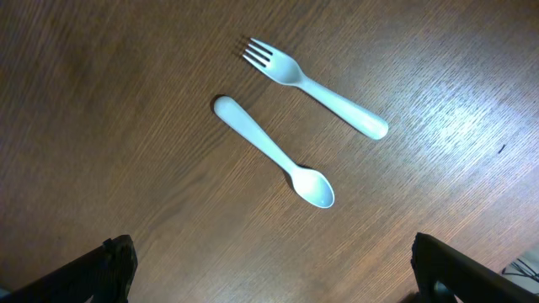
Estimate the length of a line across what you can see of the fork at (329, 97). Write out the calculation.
Real size ≈ 15.9 cm
Edge pixels: (246, 47), (386, 131)
Size in pixels = √((386 - 246)² + (131 - 47)²) = 163 px
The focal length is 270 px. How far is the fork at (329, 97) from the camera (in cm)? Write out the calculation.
Depth = focal length · real size / size in pixels = 270 · 15.9 / 163 = 26.3 cm
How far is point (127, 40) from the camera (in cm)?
24.7
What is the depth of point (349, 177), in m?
0.297
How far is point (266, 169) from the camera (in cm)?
29.2
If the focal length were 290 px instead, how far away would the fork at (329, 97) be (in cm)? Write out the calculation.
Depth = focal length · real size / size in pixels = 290 · 15.9 / 163 = 28.3 cm
